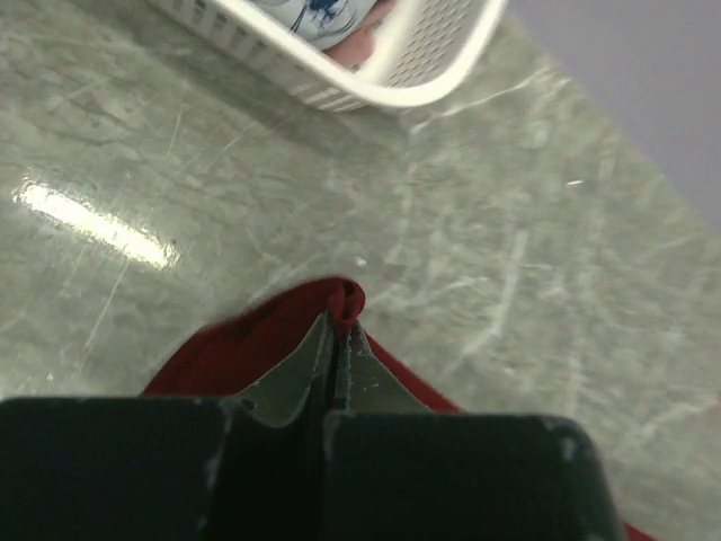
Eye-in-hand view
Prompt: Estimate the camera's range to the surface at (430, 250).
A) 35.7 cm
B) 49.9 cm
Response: A

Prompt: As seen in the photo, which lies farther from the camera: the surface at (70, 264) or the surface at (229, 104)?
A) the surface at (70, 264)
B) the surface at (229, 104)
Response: B

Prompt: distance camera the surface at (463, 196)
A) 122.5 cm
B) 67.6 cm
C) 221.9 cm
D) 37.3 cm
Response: D

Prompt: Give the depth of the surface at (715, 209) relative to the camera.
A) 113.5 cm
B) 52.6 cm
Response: B

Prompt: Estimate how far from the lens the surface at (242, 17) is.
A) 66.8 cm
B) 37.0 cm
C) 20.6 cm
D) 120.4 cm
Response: C

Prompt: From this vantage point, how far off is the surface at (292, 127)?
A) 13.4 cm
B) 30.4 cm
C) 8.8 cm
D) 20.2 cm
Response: B

